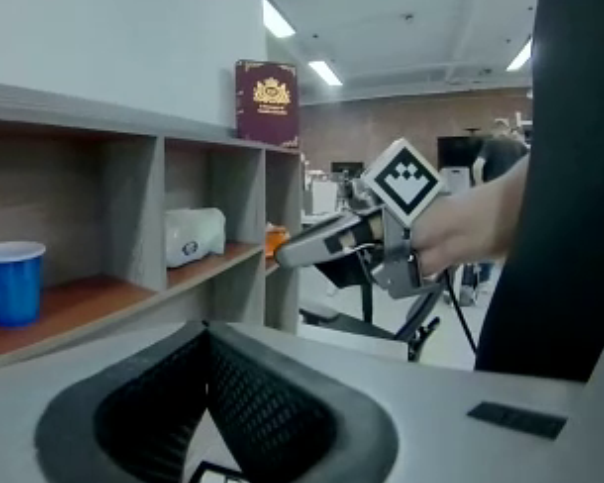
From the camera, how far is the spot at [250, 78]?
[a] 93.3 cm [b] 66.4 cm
[b] 66.4 cm
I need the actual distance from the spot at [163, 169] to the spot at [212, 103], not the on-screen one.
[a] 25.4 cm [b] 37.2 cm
[b] 37.2 cm
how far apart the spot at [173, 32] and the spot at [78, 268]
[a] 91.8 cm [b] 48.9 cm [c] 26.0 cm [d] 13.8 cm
[b] 48.9 cm
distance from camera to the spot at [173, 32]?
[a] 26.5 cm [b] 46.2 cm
[b] 46.2 cm
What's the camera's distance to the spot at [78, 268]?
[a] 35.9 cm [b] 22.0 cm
[a] 35.9 cm
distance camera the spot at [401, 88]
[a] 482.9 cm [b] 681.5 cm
[a] 482.9 cm
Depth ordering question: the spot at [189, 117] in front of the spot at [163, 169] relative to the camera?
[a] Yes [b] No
[b] No
